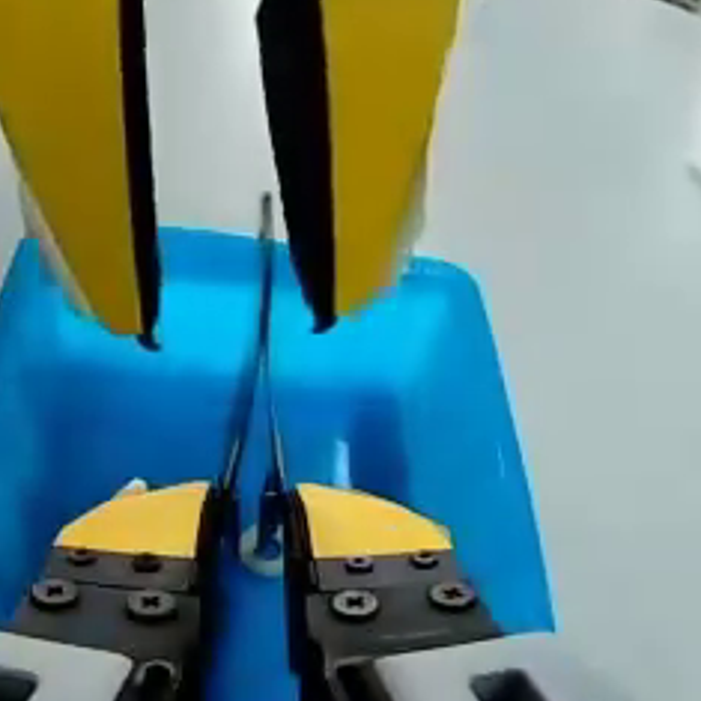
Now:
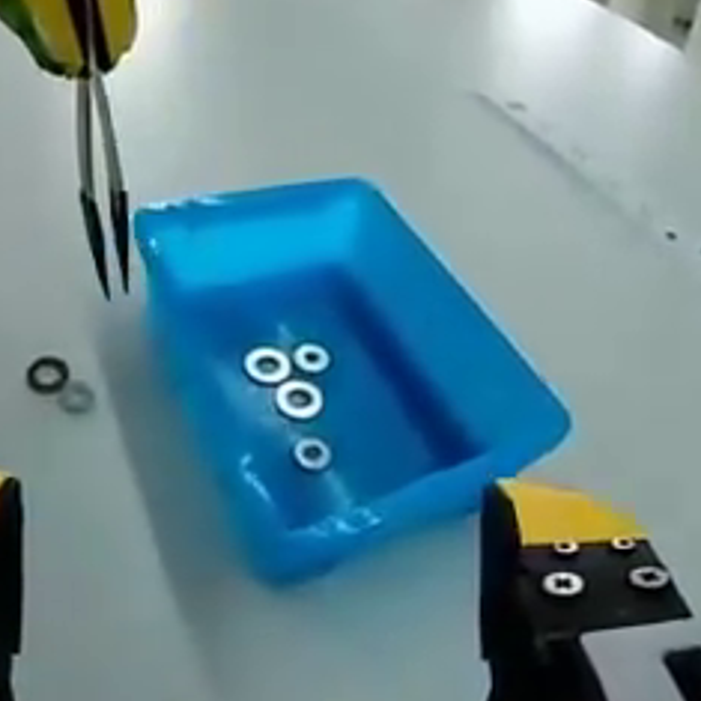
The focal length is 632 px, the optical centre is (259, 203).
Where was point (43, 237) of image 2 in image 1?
[4, 209]
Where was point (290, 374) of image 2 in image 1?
hidden
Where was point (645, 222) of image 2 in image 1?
out of view
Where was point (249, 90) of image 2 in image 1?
hidden
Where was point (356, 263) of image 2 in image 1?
[417, 401]
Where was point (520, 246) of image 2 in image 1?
[689, 421]
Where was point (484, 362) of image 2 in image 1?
out of view
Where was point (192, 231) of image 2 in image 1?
hidden
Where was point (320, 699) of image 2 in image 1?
out of view
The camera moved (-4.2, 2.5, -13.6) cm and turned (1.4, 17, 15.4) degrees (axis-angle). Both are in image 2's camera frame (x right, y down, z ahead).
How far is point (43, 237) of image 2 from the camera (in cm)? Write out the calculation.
Same point in image 1: (4, 209)
Lens distortion: too large to triangulate
Estimated depth ≈ 33.3 cm
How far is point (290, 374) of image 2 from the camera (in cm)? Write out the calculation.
Same point in image 1: hidden, so can't triangulate
Estimated depth ≈ 27.2 cm
